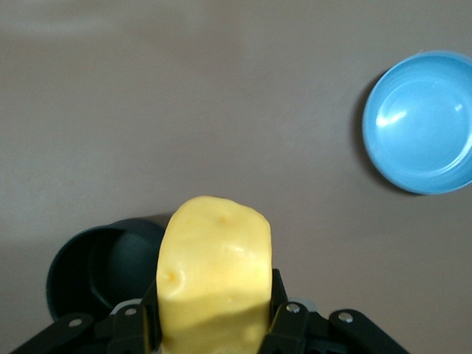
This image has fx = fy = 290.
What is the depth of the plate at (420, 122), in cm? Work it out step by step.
Real span: about 19.5 cm
Edge pixels: (417, 54), (417, 193)
Span in pixels = 193 - 54 = 139 px
Depth = focal length * real span / span in pixels = 290 * 19.5 / 139 = 40.7 cm
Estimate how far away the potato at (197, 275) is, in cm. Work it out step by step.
Real span: about 5.0 cm
Edge pixels: (156, 275), (272, 275)
Span in pixels = 272 - 156 = 116 px
Depth = focal length * real span / span in pixels = 290 * 5.0 / 116 = 12.5 cm
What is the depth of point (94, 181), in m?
0.436
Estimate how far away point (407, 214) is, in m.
0.426
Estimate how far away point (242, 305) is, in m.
0.119
